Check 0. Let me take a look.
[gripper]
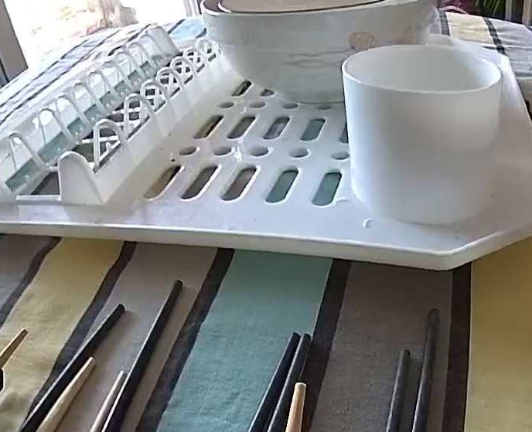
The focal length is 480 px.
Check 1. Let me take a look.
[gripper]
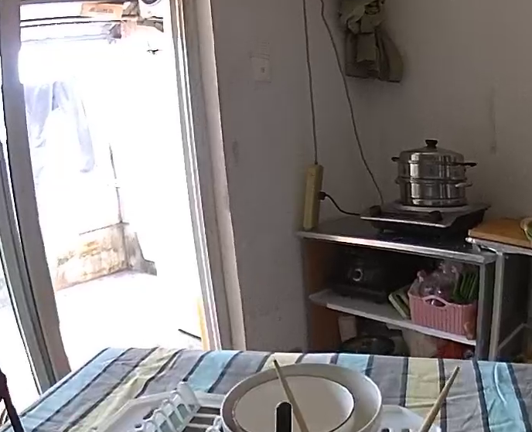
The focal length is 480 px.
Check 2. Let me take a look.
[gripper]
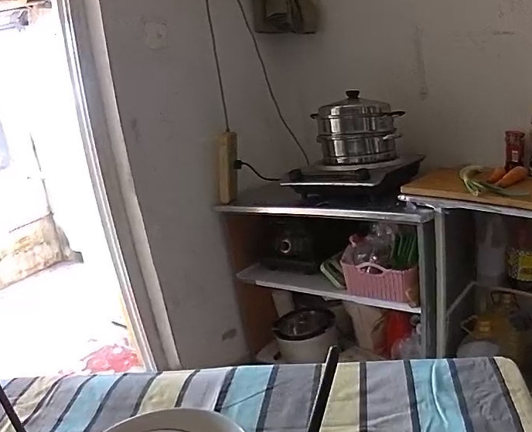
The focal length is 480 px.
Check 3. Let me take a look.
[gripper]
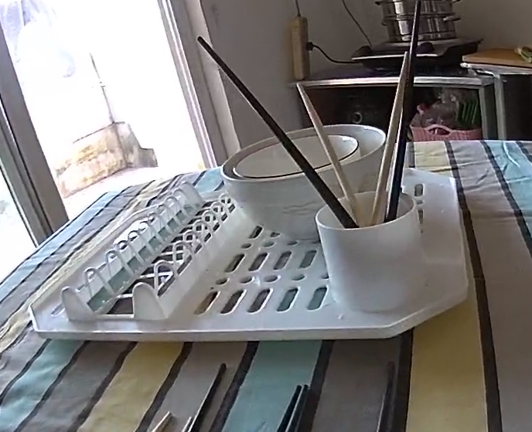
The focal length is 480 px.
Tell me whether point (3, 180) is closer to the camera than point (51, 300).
nope

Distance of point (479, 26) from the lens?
I'd say 60.7 inches.

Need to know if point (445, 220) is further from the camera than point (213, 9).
nope

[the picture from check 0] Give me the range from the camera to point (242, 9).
Around 12.4 inches.

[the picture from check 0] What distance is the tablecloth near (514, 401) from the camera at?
I'd estimate 5.5 inches.

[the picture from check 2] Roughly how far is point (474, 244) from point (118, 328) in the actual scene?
~68.5 inches

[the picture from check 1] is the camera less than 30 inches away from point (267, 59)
nope

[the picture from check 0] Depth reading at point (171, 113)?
Estimated at 12.4 inches.

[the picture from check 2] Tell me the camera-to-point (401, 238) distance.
Somewhere near 50.1 inches.

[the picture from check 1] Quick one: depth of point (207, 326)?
Its depth is about 67.0 inches.

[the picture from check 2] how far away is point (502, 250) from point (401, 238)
Estimated: 13.7 inches.

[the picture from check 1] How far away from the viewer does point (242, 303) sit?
Looks like 63.6 inches.

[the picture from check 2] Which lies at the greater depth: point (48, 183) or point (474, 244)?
Point (48, 183) lies farther out.

